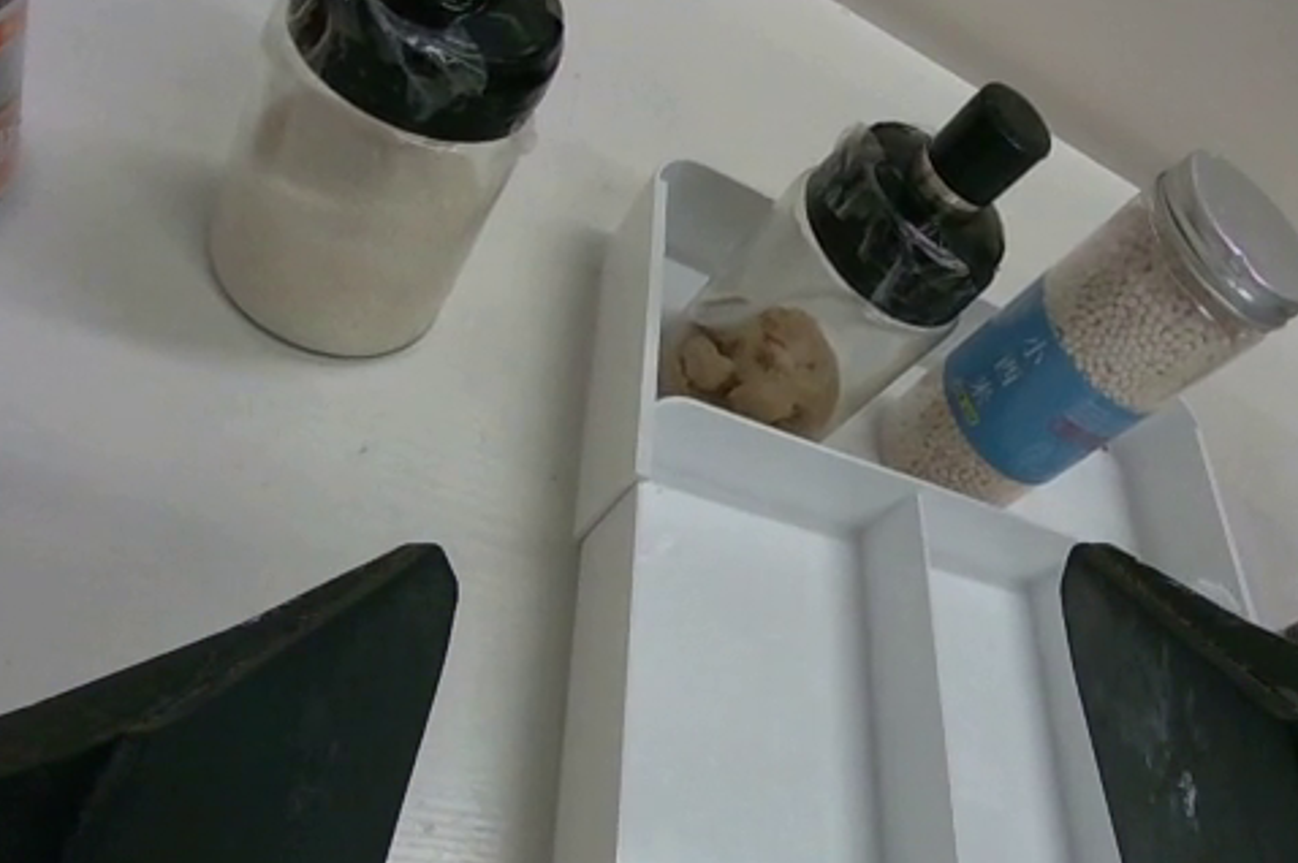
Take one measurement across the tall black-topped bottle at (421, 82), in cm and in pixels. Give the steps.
True size ≈ 5.7 cm
Edges: (270, 27), (525, 121)
Size in the image = √((525 - 270)² + (121 - 27)²) = 272 px
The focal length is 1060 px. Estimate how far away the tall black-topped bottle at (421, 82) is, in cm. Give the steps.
Distance = focal length · true size / size in the image = 1060 · 5.7 / 272 = 22.2 cm
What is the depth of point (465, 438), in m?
0.304
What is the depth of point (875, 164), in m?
0.286
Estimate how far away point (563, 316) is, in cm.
34.9
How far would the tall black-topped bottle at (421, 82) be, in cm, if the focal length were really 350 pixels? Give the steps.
Distance = focal length · true size / size in the image = 350 · 5.7 / 272 = 7.3 cm
